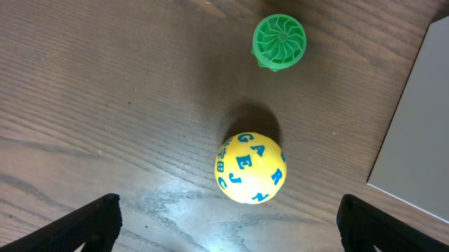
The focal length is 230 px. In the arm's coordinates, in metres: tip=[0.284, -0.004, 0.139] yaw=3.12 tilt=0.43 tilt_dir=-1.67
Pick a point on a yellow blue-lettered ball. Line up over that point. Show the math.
Yellow blue-lettered ball: pixel (250, 160)
Going straight down, the gripper lands at: (220, 162)
Gap right in the image ≈ 0.023 m
Gap up in the image ≈ 0.003 m
Image right, in the arm's axes = (cos(yaw), sin(yaw)) = (cos(3.12), sin(3.12)) = (-1.000, 0.022)
Image up, in the arm's axes = (-sin(yaw), cos(yaw)) = (-0.022, -1.000)
Move = gap right · image right + gap up · image up = 0.023 · (-1.000, 0.022) + 0.003 · (-0.022, -1.000) = (-0.023, -0.002) m
Goal = tip + move = (0.284, -0.004) + (-0.023, -0.002) = (0.261, -0.006) m
Distance to move = √((-0.023)² + (-0.002)²) = 0.023 m
Lined up already (within 0.02 m)? 0.023 ≥ 0.02, so no
